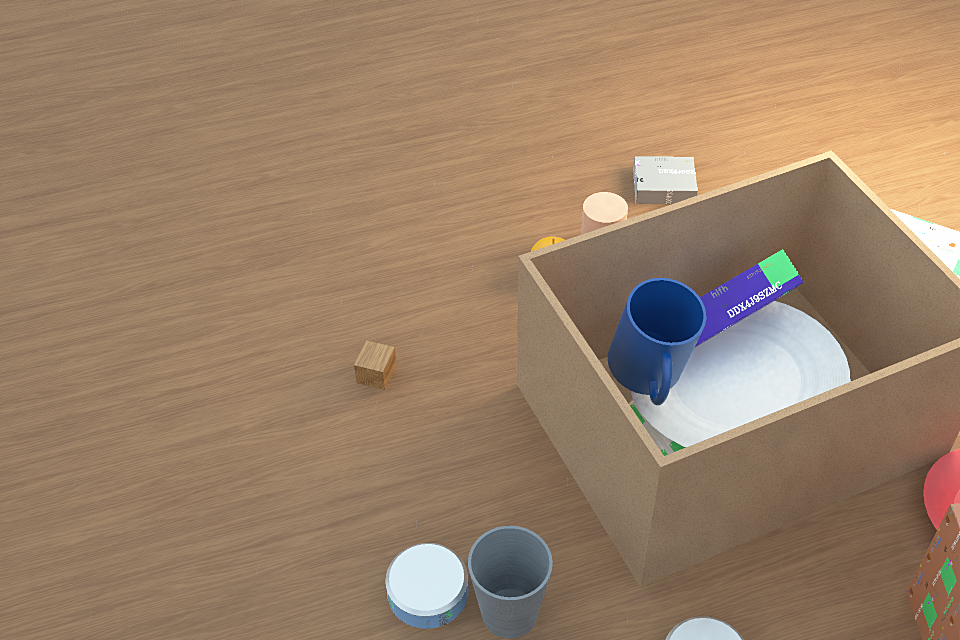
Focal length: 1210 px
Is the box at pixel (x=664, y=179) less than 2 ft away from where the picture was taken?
no
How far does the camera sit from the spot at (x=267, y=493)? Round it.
4 ft
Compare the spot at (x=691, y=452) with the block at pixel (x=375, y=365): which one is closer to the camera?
the spot at (x=691, y=452)
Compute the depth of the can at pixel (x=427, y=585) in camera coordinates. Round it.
4 ft
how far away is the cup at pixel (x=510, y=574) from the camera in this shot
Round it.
4 ft
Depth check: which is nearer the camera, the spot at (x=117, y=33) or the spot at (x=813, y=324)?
the spot at (x=813, y=324)
